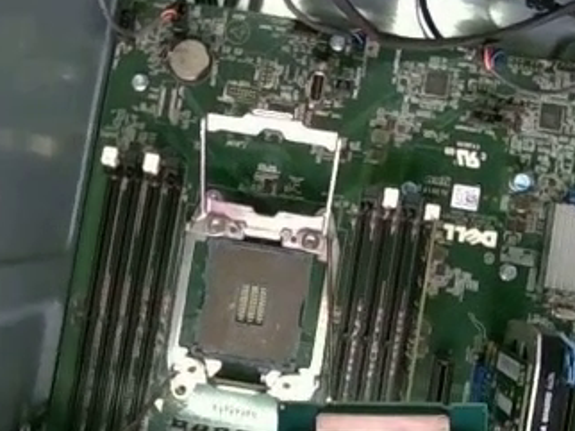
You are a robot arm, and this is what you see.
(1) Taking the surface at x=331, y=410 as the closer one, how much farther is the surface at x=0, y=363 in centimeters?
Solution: 14.9 cm.
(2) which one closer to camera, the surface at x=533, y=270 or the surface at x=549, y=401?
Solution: The surface at x=549, y=401.
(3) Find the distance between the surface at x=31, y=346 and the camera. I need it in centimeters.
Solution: 33.1 cm.
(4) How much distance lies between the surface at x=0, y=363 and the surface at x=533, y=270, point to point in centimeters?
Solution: 24.7 cm.
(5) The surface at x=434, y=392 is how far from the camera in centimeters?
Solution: 34.1 cm.
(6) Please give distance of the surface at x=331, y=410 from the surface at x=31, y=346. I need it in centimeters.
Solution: 22.1 cm.
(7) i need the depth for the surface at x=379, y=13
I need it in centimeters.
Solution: 36.2 cm.
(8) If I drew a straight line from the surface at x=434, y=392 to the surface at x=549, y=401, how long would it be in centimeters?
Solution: 7.5 cm.
